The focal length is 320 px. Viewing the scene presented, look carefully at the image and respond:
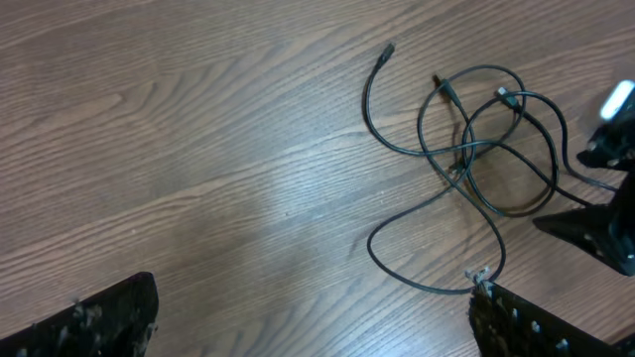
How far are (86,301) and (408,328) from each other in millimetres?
363

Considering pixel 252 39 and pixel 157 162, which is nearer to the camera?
pixel 157 162

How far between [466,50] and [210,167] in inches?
13.55

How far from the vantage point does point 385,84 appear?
1.268ft

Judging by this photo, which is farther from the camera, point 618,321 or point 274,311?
point 618,321

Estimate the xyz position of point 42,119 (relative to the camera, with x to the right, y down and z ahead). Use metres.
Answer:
(-0.288, -0.062, 0.332)

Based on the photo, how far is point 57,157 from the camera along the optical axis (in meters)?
0.33

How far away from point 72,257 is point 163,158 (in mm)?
134

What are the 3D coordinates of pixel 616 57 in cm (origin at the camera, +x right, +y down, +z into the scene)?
(40.5, -16.6, 43.5)

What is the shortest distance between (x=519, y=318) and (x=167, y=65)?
0.39 m

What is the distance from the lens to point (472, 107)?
0.40 m

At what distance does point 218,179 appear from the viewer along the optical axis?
35.1 centimetres

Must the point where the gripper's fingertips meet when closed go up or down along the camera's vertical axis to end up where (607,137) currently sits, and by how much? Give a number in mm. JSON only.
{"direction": "up", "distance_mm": 64}

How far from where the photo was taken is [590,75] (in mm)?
427

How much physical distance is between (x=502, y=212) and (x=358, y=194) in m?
0.18

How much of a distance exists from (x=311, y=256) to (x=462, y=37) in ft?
1.08

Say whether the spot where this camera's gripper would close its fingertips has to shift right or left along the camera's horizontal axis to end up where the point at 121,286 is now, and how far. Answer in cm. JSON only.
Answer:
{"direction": "left", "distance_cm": 4.9}

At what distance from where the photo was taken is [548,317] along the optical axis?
69 millimetres

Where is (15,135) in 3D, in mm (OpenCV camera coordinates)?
(-312, -45, 328)

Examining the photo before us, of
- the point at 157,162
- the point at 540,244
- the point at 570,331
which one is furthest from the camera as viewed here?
the point at 540,244

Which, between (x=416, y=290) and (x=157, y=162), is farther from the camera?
(x=416, y=290)

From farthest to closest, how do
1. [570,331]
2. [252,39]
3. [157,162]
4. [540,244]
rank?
[540,244] > [252,39] > [157,162] > [570,331]

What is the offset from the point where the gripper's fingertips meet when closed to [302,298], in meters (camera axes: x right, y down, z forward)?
(-0.018, 0.098, 0.258)

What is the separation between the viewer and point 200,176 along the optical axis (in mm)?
349

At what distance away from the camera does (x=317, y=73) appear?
0.38 meters

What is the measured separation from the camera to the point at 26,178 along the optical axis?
32.6cm

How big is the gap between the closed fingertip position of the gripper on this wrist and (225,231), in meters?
0.27
